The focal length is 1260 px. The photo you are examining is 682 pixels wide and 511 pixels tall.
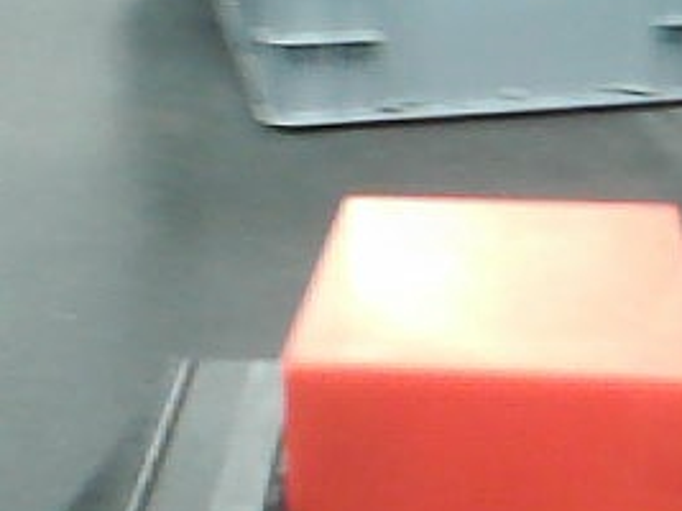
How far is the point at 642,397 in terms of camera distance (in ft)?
0.301

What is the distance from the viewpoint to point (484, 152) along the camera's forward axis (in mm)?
917

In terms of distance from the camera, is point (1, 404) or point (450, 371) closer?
point (450, 371)

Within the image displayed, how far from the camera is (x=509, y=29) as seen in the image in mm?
948

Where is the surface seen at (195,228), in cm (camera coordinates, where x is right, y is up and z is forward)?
(-9.0, 1.8, 80.7)

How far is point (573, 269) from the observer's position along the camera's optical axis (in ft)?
0.342

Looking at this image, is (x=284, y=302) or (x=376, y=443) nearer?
(x=376, y=443)

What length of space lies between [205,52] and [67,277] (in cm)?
43.1

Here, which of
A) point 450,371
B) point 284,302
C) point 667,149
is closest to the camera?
point 450,371

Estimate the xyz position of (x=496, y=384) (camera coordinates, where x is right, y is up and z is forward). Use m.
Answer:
(0.011, -0.009, 0.092)

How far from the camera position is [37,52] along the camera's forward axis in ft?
3.736

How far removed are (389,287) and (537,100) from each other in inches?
35.15

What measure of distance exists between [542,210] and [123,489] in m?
0.043

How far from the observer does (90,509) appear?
95 mm

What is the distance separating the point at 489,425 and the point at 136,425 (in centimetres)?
2.8

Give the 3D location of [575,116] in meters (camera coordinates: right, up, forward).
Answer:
(0.183, 0.108, 0.977)

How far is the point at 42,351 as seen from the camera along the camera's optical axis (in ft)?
2.223

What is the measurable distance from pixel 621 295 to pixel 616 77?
910mm

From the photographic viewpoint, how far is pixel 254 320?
701 millimetres

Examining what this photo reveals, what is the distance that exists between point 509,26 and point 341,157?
0.168 m

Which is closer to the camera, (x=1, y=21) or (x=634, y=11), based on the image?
(x=634, y=11)

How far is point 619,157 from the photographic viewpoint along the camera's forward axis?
90.3 cm

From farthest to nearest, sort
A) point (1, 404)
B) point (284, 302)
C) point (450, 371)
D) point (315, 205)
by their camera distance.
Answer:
1. point (315, 205)
2. point (284, 302)
3. point (1, 404)
4. point (450, 371)
